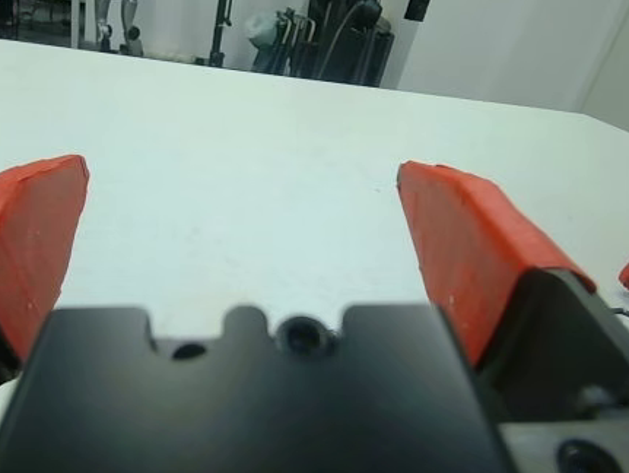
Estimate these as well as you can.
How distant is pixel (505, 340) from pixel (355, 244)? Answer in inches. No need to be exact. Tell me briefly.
It's about 7 in.
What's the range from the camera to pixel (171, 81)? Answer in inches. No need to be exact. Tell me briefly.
20 in from the camera.
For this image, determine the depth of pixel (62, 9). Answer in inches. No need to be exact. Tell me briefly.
About 109 in from the camera.
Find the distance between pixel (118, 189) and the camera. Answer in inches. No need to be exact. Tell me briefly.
About 10 in from the camera.
